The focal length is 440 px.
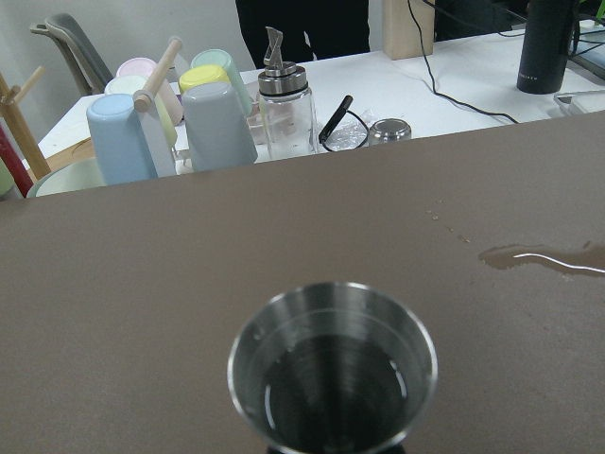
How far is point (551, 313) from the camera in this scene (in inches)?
9.68

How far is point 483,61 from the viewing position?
897 millimetres

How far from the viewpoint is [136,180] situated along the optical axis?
475 mm

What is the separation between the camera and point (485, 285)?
26.9 centimetres

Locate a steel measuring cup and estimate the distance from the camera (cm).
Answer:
(333, 377), 13.3 cm

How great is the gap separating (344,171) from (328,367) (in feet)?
0.937

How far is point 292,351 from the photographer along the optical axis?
0.412ft

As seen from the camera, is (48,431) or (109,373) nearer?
(48,431)

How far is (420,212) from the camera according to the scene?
1.103ft

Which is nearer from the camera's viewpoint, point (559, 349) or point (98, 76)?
point (559, 349)

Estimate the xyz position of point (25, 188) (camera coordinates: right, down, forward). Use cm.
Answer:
(-35.7, -5.3, 56.4)

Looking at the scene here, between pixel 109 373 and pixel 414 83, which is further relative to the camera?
pixel 414 83

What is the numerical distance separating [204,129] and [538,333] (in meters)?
0.349

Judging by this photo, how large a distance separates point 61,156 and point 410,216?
648mm

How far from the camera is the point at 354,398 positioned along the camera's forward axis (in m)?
0.135

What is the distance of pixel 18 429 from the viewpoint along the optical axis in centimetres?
22.6

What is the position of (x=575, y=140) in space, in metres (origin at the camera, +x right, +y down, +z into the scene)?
(0.245, -0.080, 0.394)

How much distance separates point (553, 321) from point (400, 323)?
0.172 m
